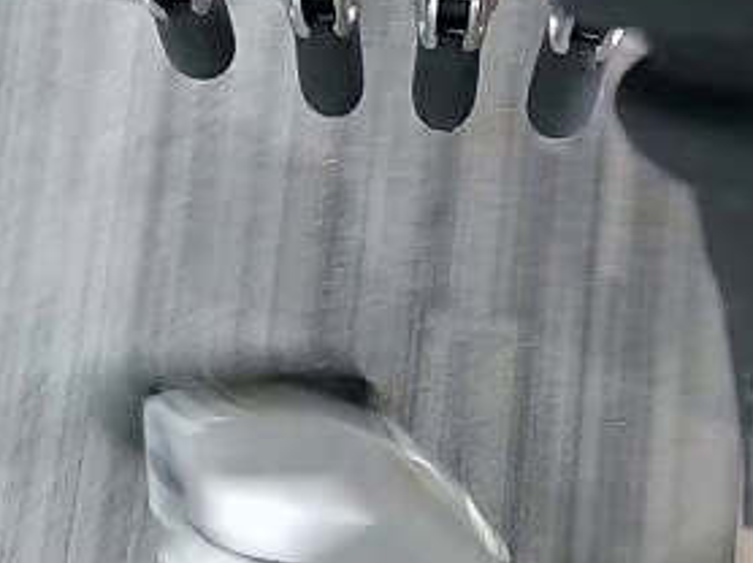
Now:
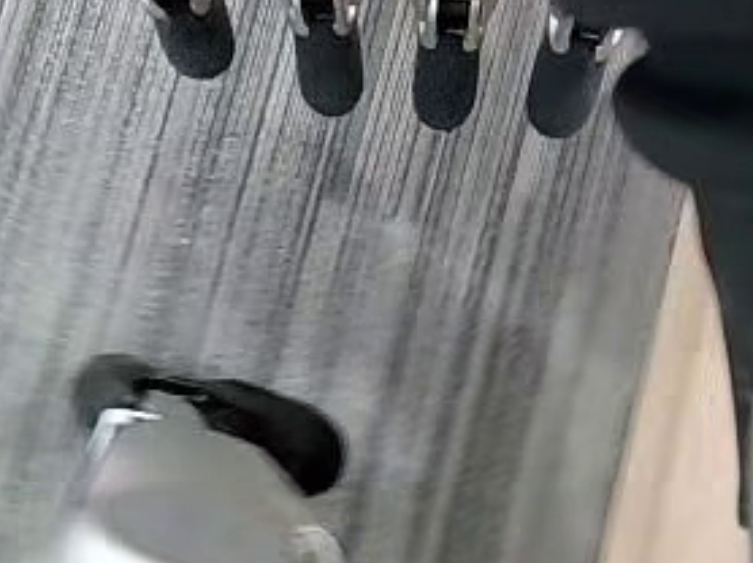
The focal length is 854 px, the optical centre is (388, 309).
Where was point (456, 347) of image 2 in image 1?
[574, 424]
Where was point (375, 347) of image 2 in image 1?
[500, 437]
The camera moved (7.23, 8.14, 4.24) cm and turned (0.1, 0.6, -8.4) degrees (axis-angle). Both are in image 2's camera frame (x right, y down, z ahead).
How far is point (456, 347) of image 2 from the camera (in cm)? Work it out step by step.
Same point in image 1: (574, 424)
Lens distortion: small
Corrected for the turn = (574, 424) rotated by (-0.1, -0.6, 8.4) degrees = (546, 451)
Disparity in y = 451 - 347 = 104 px
Pixels from centre = 451 - 309 = 142 px
Depth = (focal length * move down - pixels from centre * move ahead) / disparity = (854 * 8.14 - 142 * 4.24) / 104 = (6951.56 - 602.08) / 104 = 6349.48 / 104 = 61.1 cm
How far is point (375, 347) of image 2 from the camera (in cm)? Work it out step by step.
Same point in image 1: (500, 437)
Lens distortion: small
Corrected for the turn = (500, 437) rotated by (-0.1, -0.6, 8.4) degrees = (471, 453)
Disparity in y = 453 - 347 = 106 px
Pixels from centre = 453 - 309 = 144 px
Depth = (focal length * move down - pixels from centre * move ahead) / disparity = (854 * 8.14 - 144 * 4.24) / 106 = (6951.56 - 610.56) / 106 = 6341 / 106 = 59.8 cm
